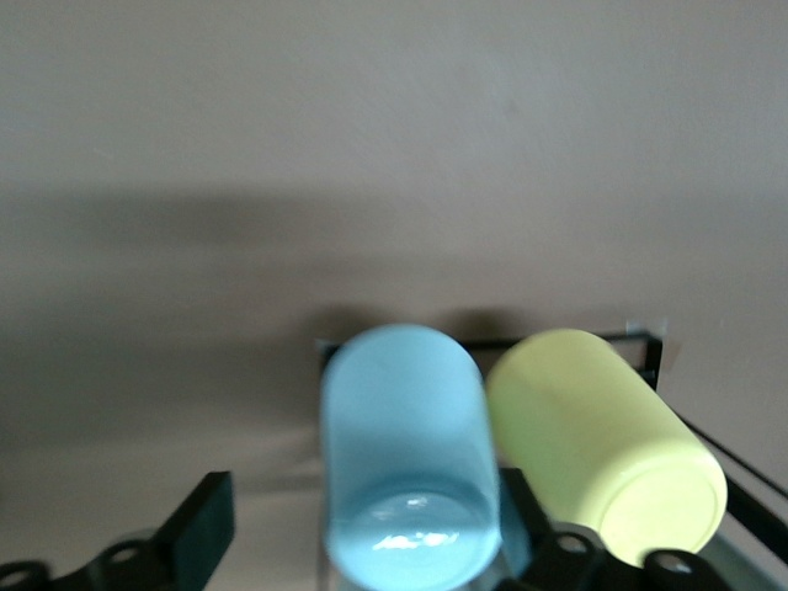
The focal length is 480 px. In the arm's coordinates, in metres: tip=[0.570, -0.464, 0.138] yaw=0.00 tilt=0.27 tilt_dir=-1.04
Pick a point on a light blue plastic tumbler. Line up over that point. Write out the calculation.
Light blue plastic tumbler: pixel (408, 462)
Spot straight below the gripper: (367, 481)
Gap right in the image ≈ 0.013 m
Gap up in the image ≈ 0.009 m
Image right, in the arm's axes = (cos(yaw), sin(yaw)) = (cos(0.00), sin(0.00)) = (1.000, 0.000)
Image up, in the arm's axes = (-sin(yaw), cos(yaw)) = (0.000, 1.000)
Move = gap right × image right + gap up × image up = 0.013 × (1.000, 0.000) + 0.009 × (0.000, 1.000) = (0.013, 0.009) m
Target = tip + move = (0.570, -0.464) + (0.013, 0.009) = (0.583, -0.455) m
Distance to move = √(0.013² + 0.009²) = 0.016 m
Lined up before moving (within 0.02 m)? 0.016 < 0.02, so yes
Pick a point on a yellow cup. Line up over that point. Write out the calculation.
Yellow cup: pixel (605, 452)
Spot straight below the gripper: (367, 481)
Gap right in the image ≈ 0.084 m
Gap up in the image ≈ 0.005 m
Image right, in the arm's axes = (cos(yaw), sin(yaw)) = (cos(0.00), sin(0.00)) = (1.000, 0.000)
Image up, in the arm's axes = (-sin(yaw), cos(yaw)) = (0.000, 1.000)
Move = gap right × image right + gap up × image up = 0.084 × (1.000, 0.000) + 0.005 × (0.000, 1.000) = (0.084, 0.005) m
Target = tip + move = (0.570, -0.464) + (0.084, 0.005) = (0.654, -0.459) m
Distance to move = √(0.084² + 0.005²) = 0.084 m
Lined up before moving (within 0.02 m)? 0.084 ≥ 0.02, so no
